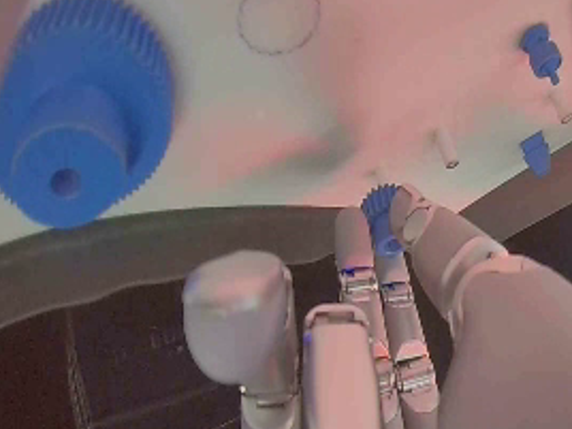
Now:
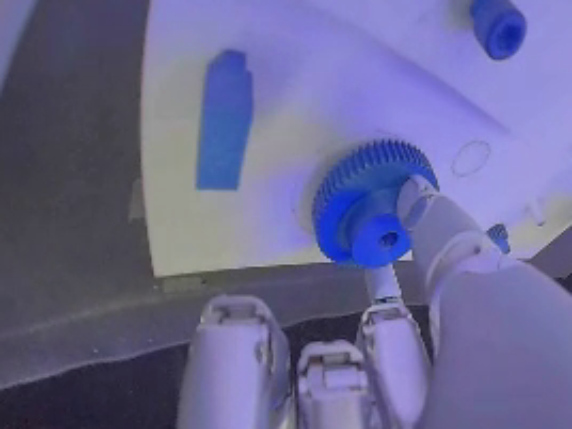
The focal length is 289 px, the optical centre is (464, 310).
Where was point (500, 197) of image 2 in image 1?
[379, 108]
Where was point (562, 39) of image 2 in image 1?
out of view
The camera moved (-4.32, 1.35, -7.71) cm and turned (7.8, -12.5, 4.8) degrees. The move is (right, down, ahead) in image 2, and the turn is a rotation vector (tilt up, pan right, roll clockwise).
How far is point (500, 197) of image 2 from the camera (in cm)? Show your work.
In image 1: (379, 108)
Lens distortion: too large to triangulate
Estimated depth ≈ 20.6 cm
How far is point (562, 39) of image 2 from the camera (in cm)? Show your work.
In image 1: out of view, so can't triangulate
Estimated depth ≈ 9.1 cm
